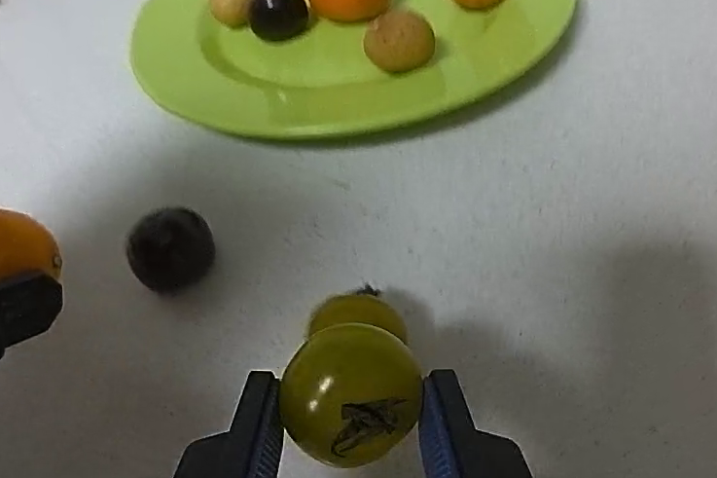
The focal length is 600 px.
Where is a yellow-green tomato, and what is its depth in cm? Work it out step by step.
Position in the image: (349, 393)
Opposite edges: (298, 445), (401, 342)
Span in pixels = sqrt((401 - 298)^2 + (445 - 342)^2) = 146 px
Real span ≈ 2.8 cm
Distance from the camera = focal length * real span / span in pixels = 600 * 2.8 / 146 = 11.5 cm
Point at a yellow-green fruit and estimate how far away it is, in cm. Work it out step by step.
Position in the image: (360, 306)
Opposite edges: (314, 310), (401, 316)
Span in pixels = sqrt((401 - 314)^2 + (316 - 310)^2) = 87 px
Real span ≈ 2.3 cm
Distance from the camera = focal length * real span / span in pixels = 600 * 2.3 / 87 = 15.9 cm
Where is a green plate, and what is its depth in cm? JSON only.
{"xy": [305, 86], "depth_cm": 24.7}
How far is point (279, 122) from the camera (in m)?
0.219
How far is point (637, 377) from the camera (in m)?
0.156
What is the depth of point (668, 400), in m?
0.149
